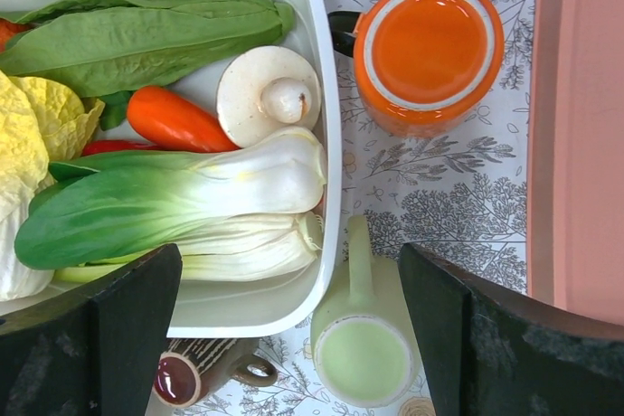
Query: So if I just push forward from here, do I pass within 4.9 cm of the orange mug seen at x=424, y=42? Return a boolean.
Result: false
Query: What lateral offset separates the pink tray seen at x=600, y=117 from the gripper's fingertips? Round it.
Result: right by 21 cm
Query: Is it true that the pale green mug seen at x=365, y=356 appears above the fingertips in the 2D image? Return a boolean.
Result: false
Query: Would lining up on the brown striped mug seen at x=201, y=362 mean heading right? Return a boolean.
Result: false
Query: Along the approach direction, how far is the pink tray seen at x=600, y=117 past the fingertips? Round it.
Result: around 13 cm
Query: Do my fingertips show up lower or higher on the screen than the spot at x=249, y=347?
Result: higher
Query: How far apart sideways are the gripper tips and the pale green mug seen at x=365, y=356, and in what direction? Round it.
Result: right by 4 cm
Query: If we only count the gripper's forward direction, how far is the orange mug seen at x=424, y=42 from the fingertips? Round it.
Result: around 13 cm
